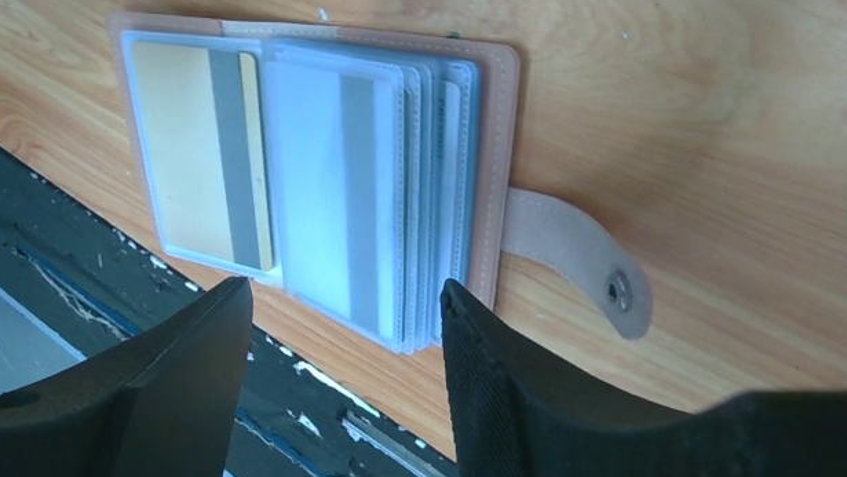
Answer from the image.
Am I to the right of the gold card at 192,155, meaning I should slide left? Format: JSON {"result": true}
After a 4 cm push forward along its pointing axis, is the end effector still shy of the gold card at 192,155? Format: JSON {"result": true}
